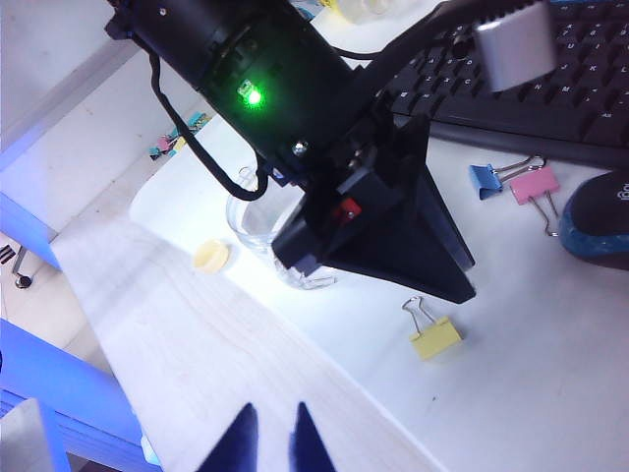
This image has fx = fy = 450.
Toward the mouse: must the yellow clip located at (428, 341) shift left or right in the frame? right
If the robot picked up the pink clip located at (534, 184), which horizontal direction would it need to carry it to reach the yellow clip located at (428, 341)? left
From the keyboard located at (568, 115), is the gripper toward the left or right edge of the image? left
